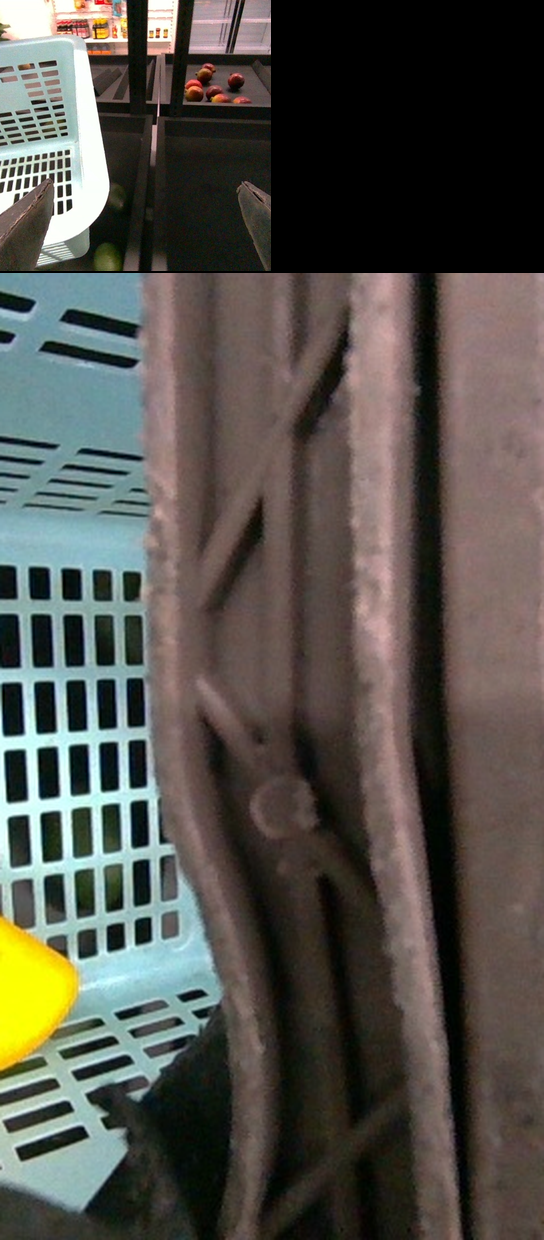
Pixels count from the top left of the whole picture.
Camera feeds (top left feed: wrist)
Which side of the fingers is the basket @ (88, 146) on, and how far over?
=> 4.0 centimeters to the left
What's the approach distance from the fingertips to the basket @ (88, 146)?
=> 8.1 centimeters
